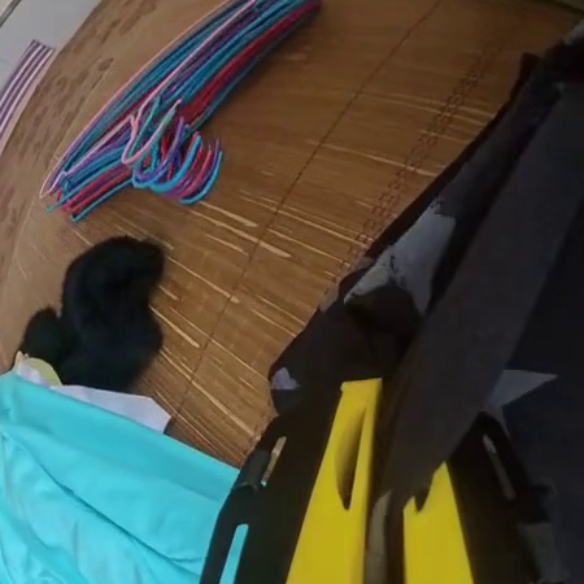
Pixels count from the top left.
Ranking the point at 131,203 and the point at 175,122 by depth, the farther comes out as the point at 131,203.
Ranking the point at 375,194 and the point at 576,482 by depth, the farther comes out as the point at 375,194.
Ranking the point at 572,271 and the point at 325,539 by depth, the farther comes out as the point at 572,271.
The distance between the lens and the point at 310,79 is 0.37 meters.
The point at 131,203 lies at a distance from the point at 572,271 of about 0.49 meters.
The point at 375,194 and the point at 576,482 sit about 0.24 meters from each other.
